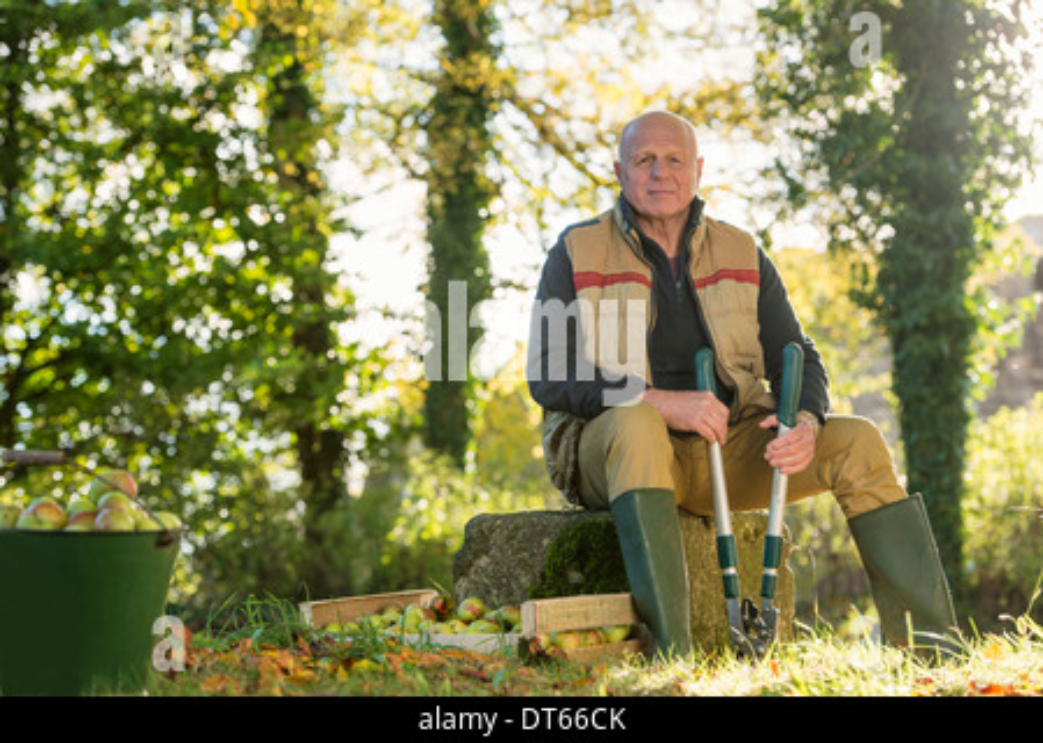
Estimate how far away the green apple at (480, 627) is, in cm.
353.9
